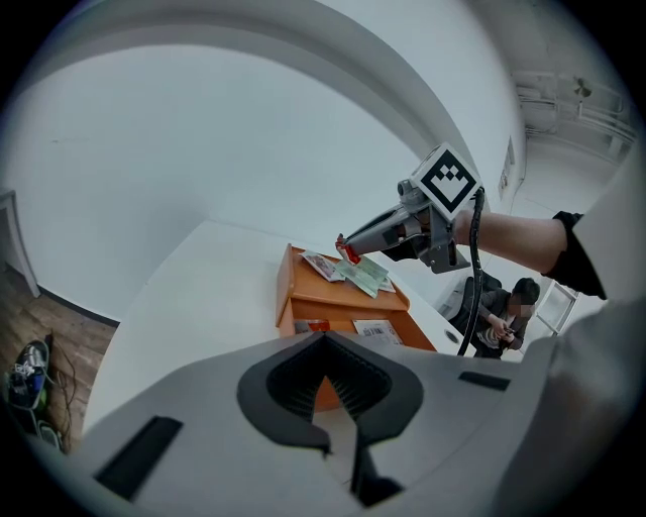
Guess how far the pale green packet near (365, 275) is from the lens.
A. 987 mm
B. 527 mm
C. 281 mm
C
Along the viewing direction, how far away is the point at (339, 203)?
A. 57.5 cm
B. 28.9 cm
A
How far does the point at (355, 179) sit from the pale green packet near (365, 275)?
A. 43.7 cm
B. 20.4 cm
A
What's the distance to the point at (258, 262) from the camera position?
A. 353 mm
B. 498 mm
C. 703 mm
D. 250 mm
A
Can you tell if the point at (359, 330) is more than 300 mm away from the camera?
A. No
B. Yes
A
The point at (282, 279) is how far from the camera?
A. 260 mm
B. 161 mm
A
